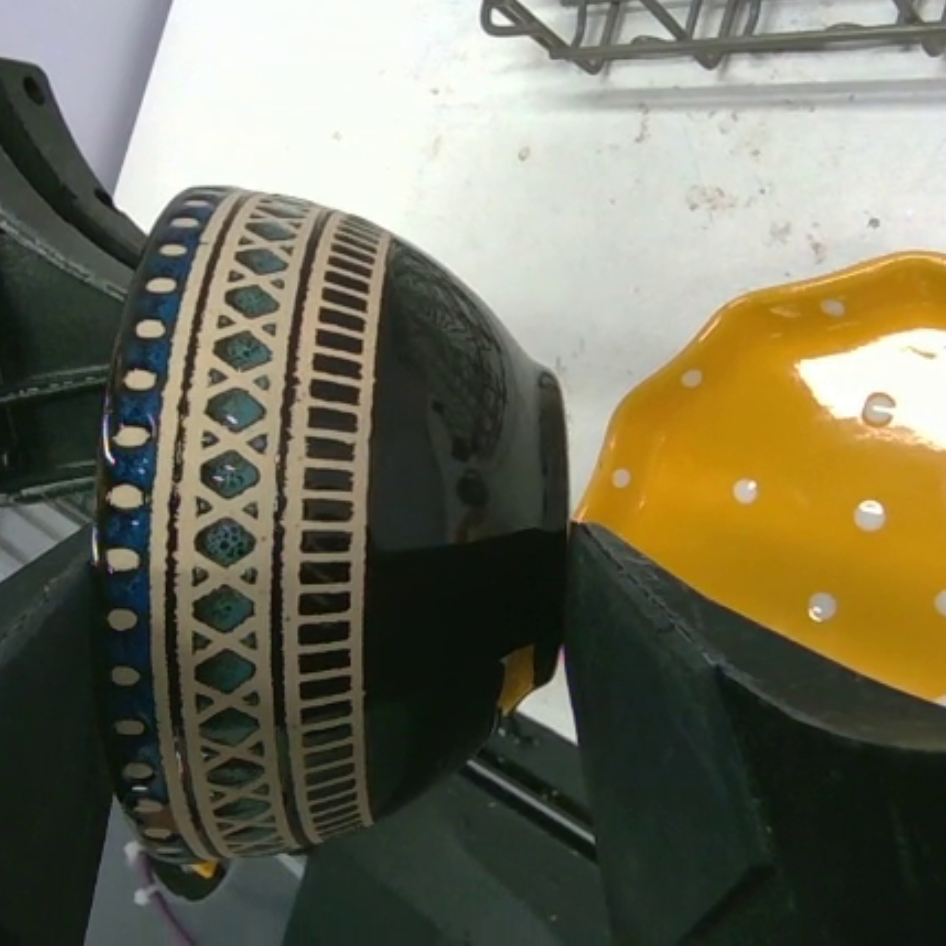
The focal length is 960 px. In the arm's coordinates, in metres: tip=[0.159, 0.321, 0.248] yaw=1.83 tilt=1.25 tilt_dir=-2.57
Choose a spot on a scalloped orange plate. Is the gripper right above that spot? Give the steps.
Scalloped orange plate: at (938, 461)
Going straight down, the gripper lands at: (797, 593)
Error right in the picture: about 0.043 m
Error up in the picture: about 0.035 m
Picture right, in the arm's axes = (cos(yaw), sin(yaw)) = (cos(1.83), sin(1.83)) = (-0.256, 0.967)
Picture up, in the arm's axes = (-sin(yaw), cos(yaw)) = (-0.967, -0.256)
Move = error right * picture right + error up * picture up = 0.043 * (-0.256, 0.967) + 0.035 * (-0.967, -0.256) = (-0.045, 0.033) m
Goal = tip + move = (0.159, 0.321) + (-0.045, 0.033) = (0.114, 0.354) m
Length of the move = sqrt((-0.045)^2 + 0.033^2) = 0.056 m
Lined up (within 0.02 m)? 0.056 >= 0.02, so no
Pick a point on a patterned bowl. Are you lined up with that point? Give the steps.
Patterned bowl: at (327, 561)
Going straight down, the gripper lands at: (797, 593)
Error right in the picture: about 0.022 m, ignoring height (the point only appears left of the landing spot because of the viewpoint)
Error up in the picture: about -0.008 m, ignoring height (the point only appears above the landing spot because of the viewpoint)
Picture right, in the arm's axes = (cos(yaw), sin(yaw)) = (cos(1.83), sin(1.83)) = (-0.256, 0.967)
Picture up, in the arm's axes = (-sin(yaw), cos(yaw)) = (-0.967, -0.256)
Move = error right * picture right + error up * picture up = 0.022 * (-0.256, 0.967) + (-0.008) * (-0.967, -0.256) = (0.002, 0.023) m
Goal = tip + move = (0.159, 0.321) + (0.002, 0.023) = (0.161, 0.344) m
Length of the move = sqrt(0.002^2 + 0.023^2) = 0.023 m
Lined up (within 0.02 m)? 0.023 >= 0.02, so no
